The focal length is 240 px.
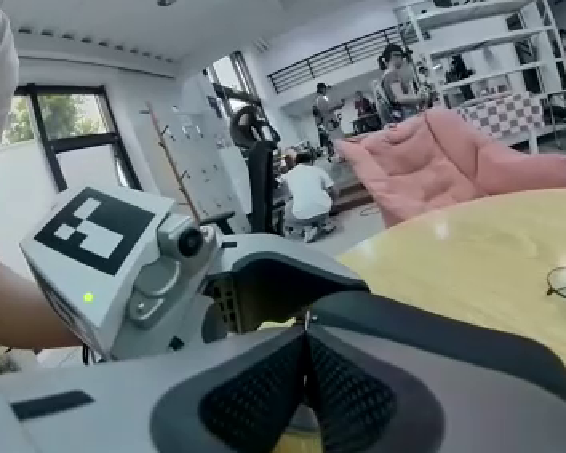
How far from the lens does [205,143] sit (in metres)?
3.129

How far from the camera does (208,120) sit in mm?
3302

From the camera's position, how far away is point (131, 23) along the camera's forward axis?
1918mm

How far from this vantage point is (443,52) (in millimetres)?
1941

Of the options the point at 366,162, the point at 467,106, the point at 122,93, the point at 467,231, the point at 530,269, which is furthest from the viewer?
the point at 122,93

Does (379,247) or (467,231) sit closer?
(467,231)

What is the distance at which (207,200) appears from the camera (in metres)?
2.919

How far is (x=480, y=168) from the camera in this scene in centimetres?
83.3

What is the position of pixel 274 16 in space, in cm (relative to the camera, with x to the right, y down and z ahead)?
(-19.8, -296.4, 273.6)

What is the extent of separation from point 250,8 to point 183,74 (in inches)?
57.97

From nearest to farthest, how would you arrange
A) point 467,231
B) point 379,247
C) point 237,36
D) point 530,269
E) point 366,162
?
point 530,269 → point 467,231 → point 379,247 → point 366,162 → point 237,36

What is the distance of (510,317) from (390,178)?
86.3cm

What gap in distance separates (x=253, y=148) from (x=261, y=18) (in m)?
3.222

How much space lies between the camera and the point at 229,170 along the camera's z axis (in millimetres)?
3514

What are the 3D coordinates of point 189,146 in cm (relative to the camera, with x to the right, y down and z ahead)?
(-116.5, -96.6, 280.8)

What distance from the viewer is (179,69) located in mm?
3240

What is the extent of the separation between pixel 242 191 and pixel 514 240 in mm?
3643

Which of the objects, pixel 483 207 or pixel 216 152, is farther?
pixel 216 152

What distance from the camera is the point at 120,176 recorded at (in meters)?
2.816

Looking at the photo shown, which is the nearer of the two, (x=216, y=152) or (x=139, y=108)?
(x=139, y=108)

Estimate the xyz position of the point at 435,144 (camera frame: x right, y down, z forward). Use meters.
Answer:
(0.719, -0.383, 0.964)

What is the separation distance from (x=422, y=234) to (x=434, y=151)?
87.7 cm

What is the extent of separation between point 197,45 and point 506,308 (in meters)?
4.115
